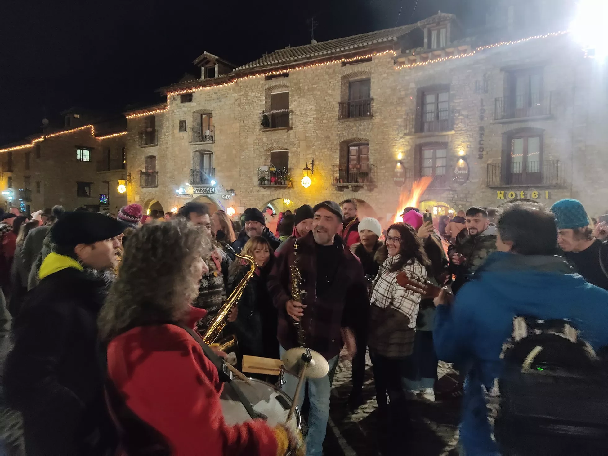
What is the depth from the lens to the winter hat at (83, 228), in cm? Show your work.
Edge pixels: (51, 235), (123, 224)
True span across the line of sight ≈ 27.5 cm
Span in pixels = sqrt((123 - 51)^2 + (235 - 224)^2) = 73 px
Focal length ≈ 460 px
Distance = focal length * true span / span in pixels = 460 * 27.5 / 73 = 173.3 cm
